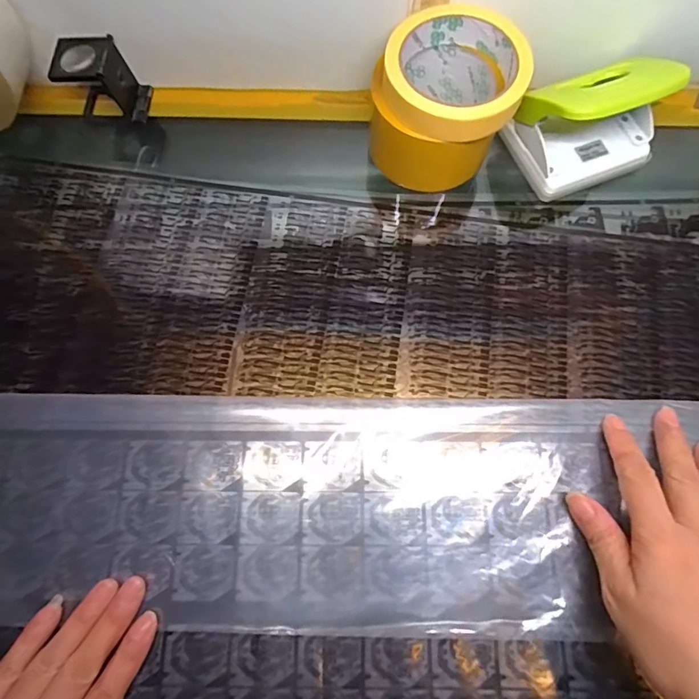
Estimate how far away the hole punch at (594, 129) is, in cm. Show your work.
Endpoints: (501, 139), (690, 70)
Actual span ≈ 14.9 cm
Apparent span = √((690 − 501)² + (139 − 70)²) = 201 px
Focal length ≈ 420 px
Depth = focal length × actual span ÷ apparent span = 420 × 14.9 ÷ 201 = 31.1 cm
